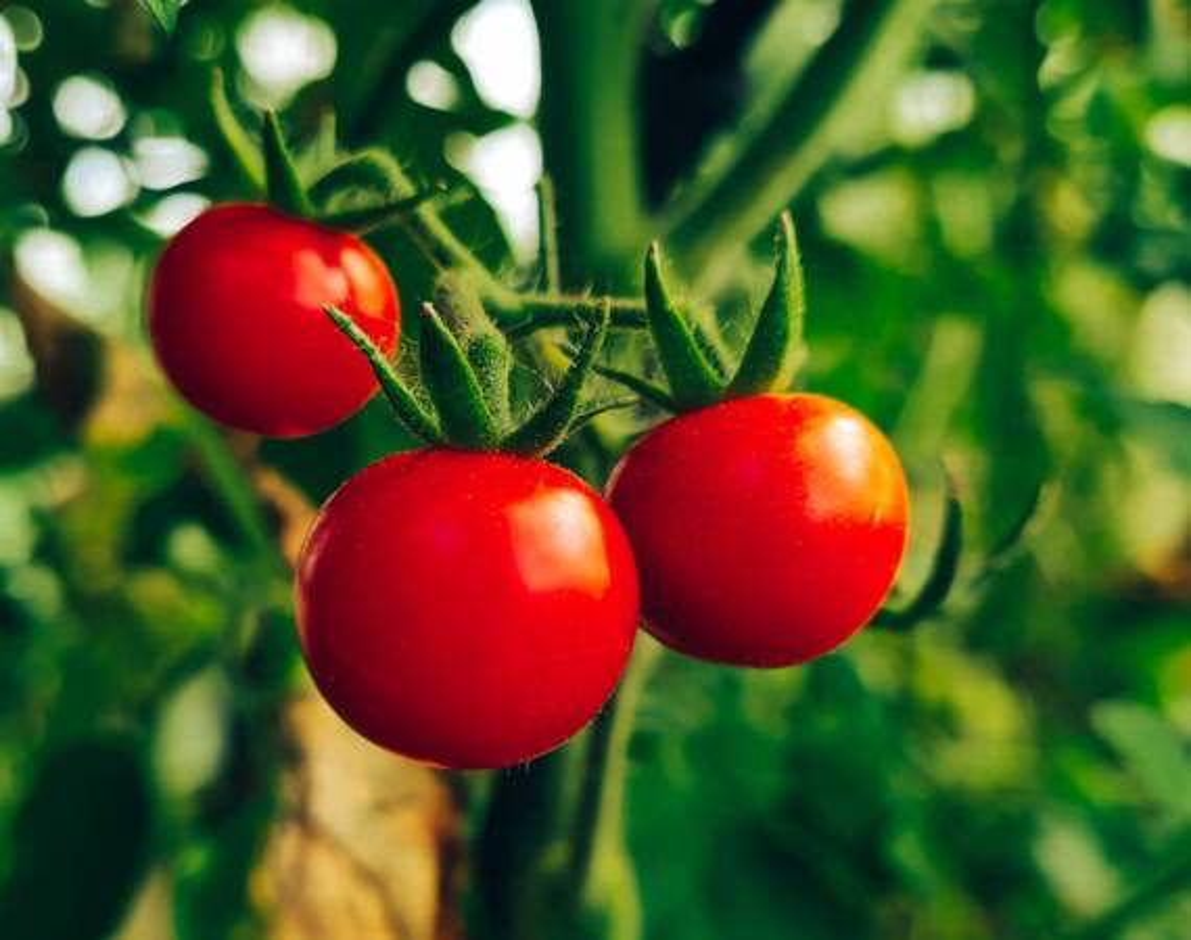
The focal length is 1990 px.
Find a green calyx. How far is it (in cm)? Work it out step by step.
Location: (479, 379)
Edges: (327, 314), (634, 402)
Size in pixels = sqrt((634 - 327)^2 + (402 - 314)^2) = 319 px
Real size: about 2.9 cm
Distance from the camera = focal length * real size / size in pixels = 1990 * 2.9 / 319 = 18.1 cm
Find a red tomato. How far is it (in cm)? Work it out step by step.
Location: (464, 604)
Edges: (297, 592), (636, 617)
Size in pixels = sqrt((636 - 297)^2 + (617 - 592)^2) = 340 px
Real size: about 3.0 cm
Distance from the camera = focal length * real size / size in pixels = 1990 * 3.0 / 340 = 17.6 cm
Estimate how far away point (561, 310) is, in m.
0.193
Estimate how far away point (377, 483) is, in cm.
17.6
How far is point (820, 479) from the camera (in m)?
0.185
